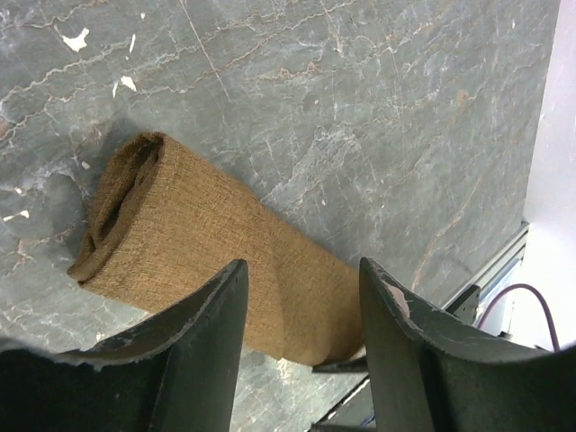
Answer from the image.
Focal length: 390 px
What's the z-distance of point (549, 201) from the camera?
631 mm

Please report the distance between the lens and point (187, 331).
81 mm

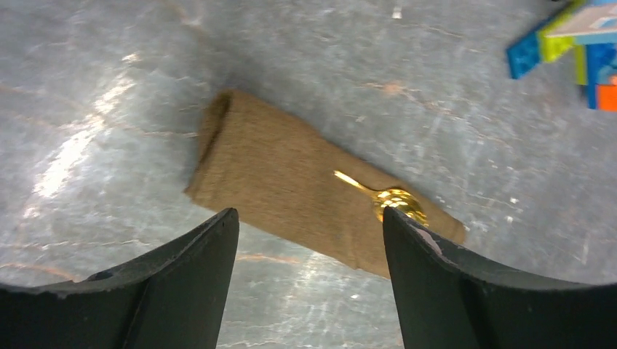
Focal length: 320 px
What's the z-distance of point (385, 163) from the camera?
281 mm

Please report the distance between the lens and point (311, 183).
224 mm

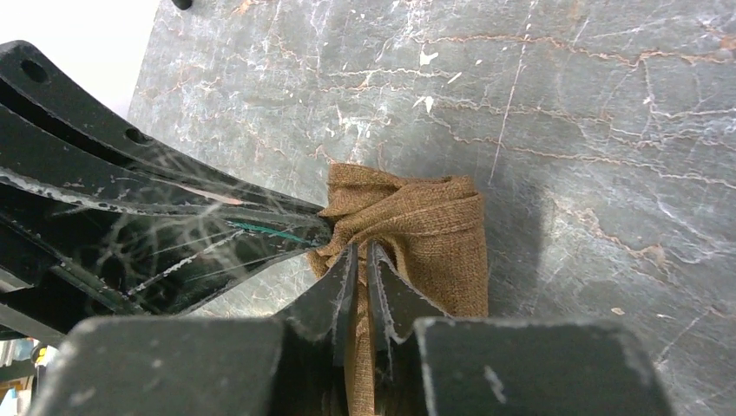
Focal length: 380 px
What's the z-distance of point (93, 265) from the camera?
125 mm

Please report the distance between the lens and point (240, 21).
343 mm

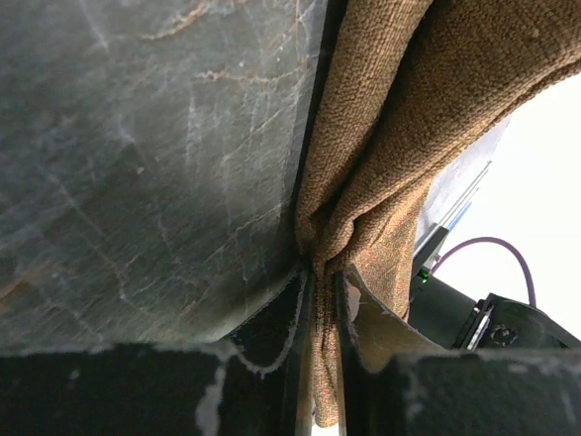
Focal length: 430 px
What's the z-distance of point (233, 277) from the camera?
113 mm

Please report the distance between the lens and point (504, 179).
597 mm

